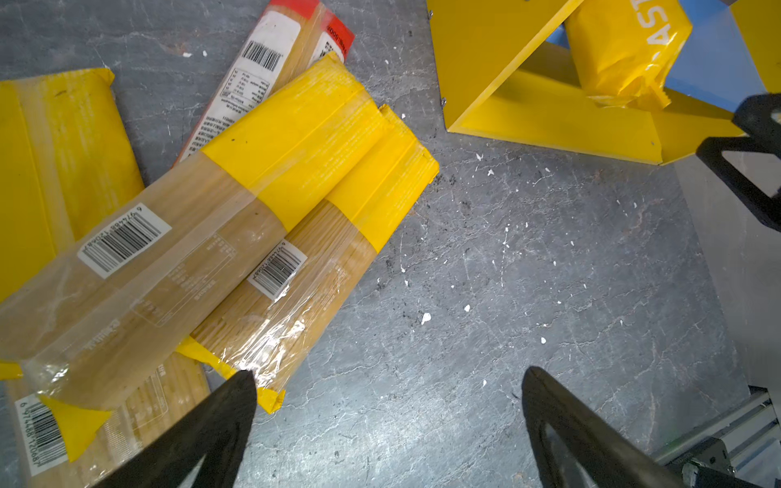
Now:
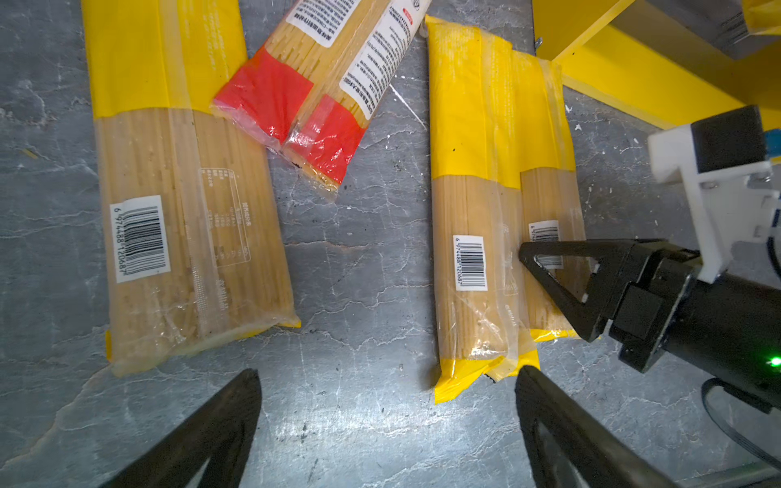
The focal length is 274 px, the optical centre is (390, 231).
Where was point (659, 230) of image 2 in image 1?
[575, 250]
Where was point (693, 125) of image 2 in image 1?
moved
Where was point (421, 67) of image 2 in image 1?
hidden
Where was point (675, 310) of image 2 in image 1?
hidden
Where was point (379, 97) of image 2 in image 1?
hidden
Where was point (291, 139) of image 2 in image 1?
hidden
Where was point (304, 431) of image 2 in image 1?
out of view
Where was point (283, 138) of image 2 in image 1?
hidden
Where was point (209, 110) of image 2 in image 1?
hidden
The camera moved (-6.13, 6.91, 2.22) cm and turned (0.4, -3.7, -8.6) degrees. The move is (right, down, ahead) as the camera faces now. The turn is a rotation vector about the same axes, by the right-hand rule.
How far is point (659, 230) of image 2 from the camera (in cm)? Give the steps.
In image 1: (575, 250)
Lens distortion: small
With the camera's turn undone = (575, 250) rotated by (-0.4, 3.7, 8.6) degrees = (597, 283)
Disparity in x = 597 - 659 = -62 px
Pixels from centre = 597 - 390 = 207 px
Depth = (focal length * move right - pixels from centre * move ahead) / disparity = (274 * (-6.13) - 207 * 2.22) / (-62) = (-1679.62 - 459.54) / (-62) = -2139.16 / (-62) = 34.5 cm
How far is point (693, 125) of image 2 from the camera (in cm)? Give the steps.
In image 1: it moved, so can't triangulate
Estimated depth: about 16.2 cm
